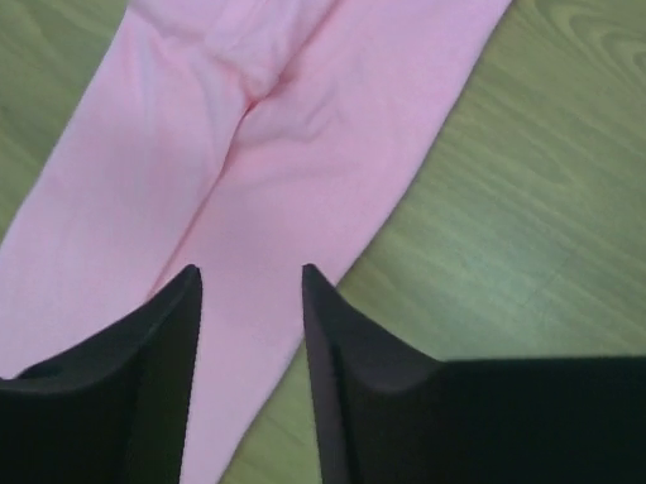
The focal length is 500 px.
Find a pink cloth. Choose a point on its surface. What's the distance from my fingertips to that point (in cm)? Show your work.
Where the fingertips would meet: at (250, 275), depth ≈ 14.9 cm
Pink cloth: at (274, 87), depth ≈ 30.1 cm
Ahead = object depth - fingertip depth = 30.1 - 14.9 = 15.2 cm
Right of the fingertips ≈ 0.9 cm
Down from the fingertips ≈ -9.3 cm
Straight-line distance = √(ahead² + right² + down²) = √(15.2² + 0.9² + (-9.3)²) = 17.8 cm
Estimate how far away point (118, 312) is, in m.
0.329
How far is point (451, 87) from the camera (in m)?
0.280
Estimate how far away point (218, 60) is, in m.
0.307
